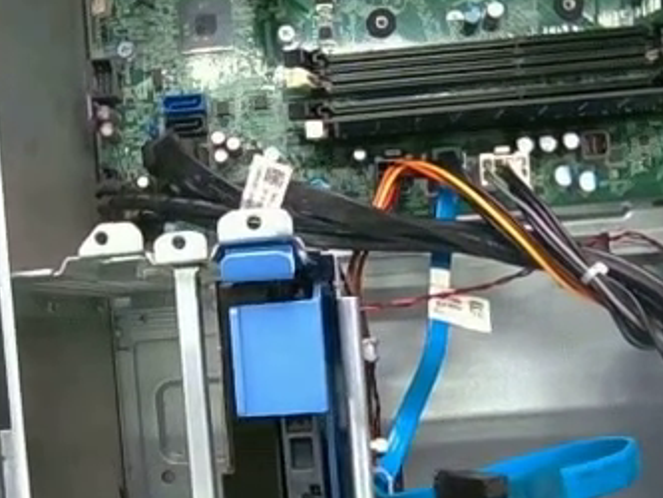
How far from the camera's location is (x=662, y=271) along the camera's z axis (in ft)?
1.074

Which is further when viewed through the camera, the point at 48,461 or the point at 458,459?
the point at 458,459

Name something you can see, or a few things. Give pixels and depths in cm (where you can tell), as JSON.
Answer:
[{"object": "wires", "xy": [622, 299]}, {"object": "disk", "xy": [271, 349], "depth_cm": 18.2}]

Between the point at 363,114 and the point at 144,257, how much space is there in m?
0.146

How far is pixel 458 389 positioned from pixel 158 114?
17.1 cm

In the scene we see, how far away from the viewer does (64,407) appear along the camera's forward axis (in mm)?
260

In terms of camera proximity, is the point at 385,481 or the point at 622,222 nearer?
the point at 385,481

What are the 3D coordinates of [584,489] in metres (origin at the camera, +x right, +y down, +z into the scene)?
(0.066, 0.062, 0.202)

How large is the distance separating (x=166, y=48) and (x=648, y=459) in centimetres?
26.5

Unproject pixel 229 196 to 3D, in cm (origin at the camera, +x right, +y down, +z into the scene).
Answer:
(-3.4, -1.7, 26.3)

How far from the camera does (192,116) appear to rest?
0.323 m

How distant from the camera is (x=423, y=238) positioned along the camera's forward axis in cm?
27.0

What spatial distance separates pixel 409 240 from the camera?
26.8 centimetres

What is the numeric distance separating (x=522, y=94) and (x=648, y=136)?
0.179ft

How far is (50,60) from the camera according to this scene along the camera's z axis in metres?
0.280

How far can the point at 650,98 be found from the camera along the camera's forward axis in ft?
1.028

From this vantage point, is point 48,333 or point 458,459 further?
point 458,459

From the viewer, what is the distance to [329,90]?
1.054 feet
